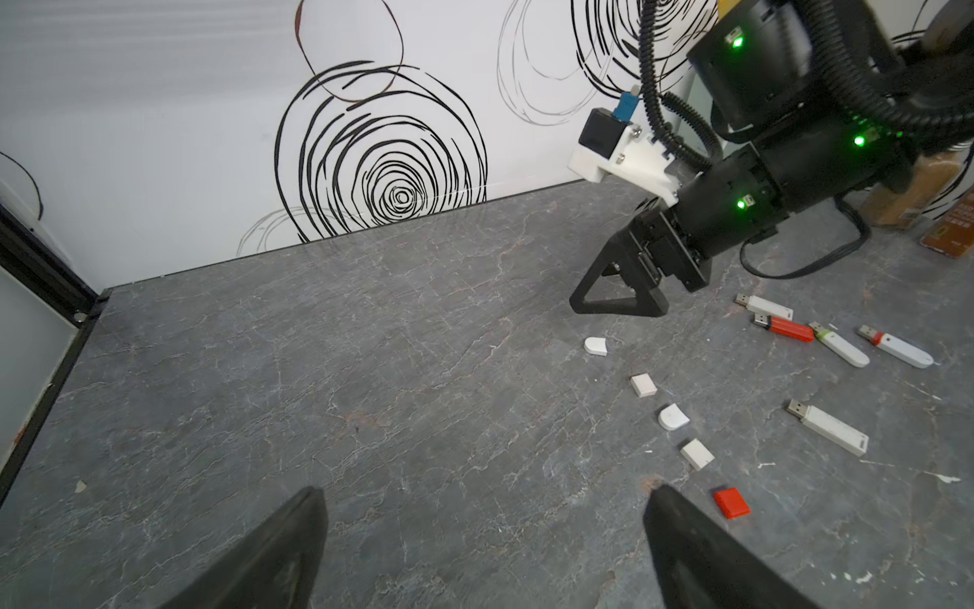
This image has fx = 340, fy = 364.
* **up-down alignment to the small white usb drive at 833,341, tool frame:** down by 3.9 in
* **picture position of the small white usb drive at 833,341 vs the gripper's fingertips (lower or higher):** higher
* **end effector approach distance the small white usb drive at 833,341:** 9.3 in
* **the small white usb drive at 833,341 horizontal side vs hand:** right
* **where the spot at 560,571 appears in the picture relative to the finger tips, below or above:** below
